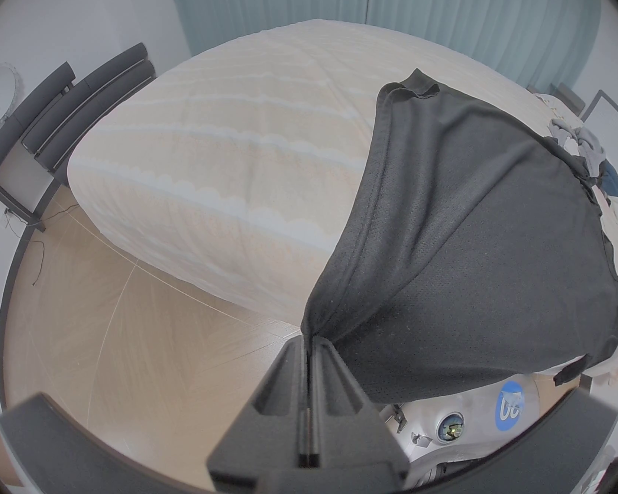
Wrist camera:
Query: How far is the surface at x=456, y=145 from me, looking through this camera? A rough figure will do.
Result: 153 mm.
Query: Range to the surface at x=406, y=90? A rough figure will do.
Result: 189 mm.
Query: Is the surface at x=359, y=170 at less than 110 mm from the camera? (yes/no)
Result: No.
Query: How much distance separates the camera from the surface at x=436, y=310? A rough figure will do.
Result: 114 mm.
